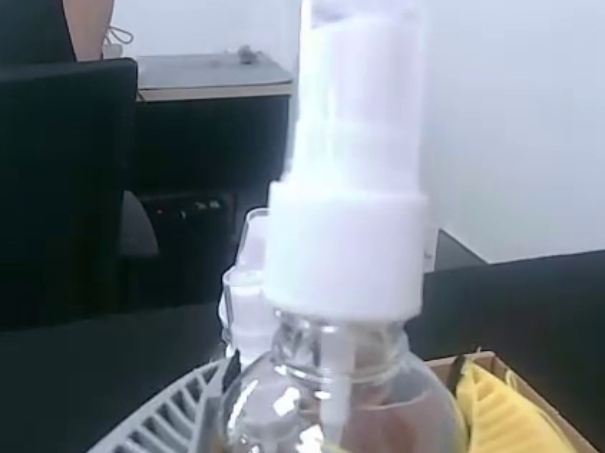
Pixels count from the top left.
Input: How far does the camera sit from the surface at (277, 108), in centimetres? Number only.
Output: 154.6
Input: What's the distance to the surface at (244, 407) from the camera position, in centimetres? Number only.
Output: 10.5
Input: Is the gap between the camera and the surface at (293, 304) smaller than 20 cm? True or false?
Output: true
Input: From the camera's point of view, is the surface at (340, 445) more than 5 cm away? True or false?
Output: true
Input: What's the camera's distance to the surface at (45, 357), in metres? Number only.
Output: 0.415
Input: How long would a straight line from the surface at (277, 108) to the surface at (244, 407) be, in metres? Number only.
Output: 1.474
